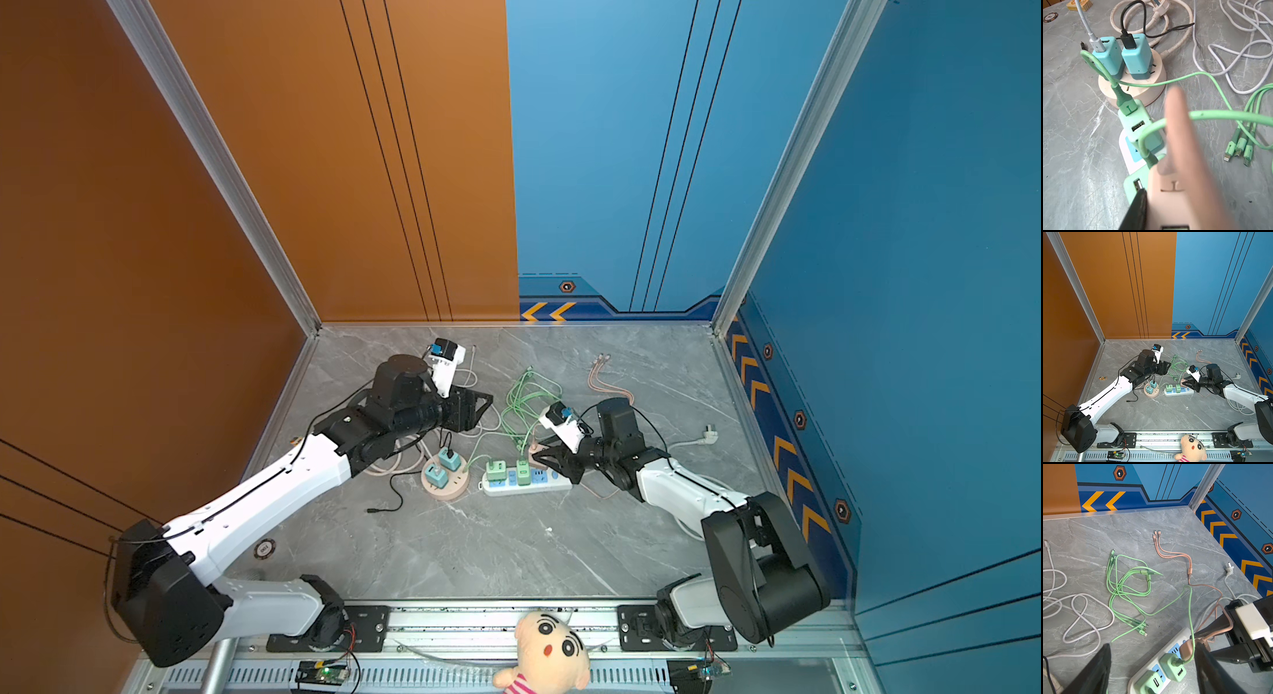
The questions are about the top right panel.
What depth does the camera see the pale pink plastic plug at pixel <1174, 203> at? Measure in millimeters. Roughly is fine.
Answer: 83 millimetres
Work out how far pixel <1246, 151> is from the camera's viewpoint. Measure in millimeters. Roughly is fine.
Answer: 202 millimetres
From the camera's point of view, which is nearer: pixel <1148, 191> or pixel <1177, 5>?
Answer: Pixel <1148, 191>
If I drew a straight line from pixel <1173, 31> to the pale pink plastic plug at pixel <1174, 203>, how long would it be? Measure in millimeters. Roughly is fine.
Answer: 324 millimetres
Tell me the distance from the camera to pixel <1131, 14>. Measure in millimeters. Roughly is fine.
Answer: 411 millimetres
Which is nearer to us in this shot, pixel <1185, 214> or pixel <1271, 66>?
Answer: Pixel <1185, 214>
Depth reading at pixel <1173, 31>? Measure in millimeters. Roughly is fine.
Answer: 345 millimetres
From pixel <1148, 191>, how far is pixel <1177, 5>? Measure in millimeters. Roughly is fine.
Answer: 398 millimetres
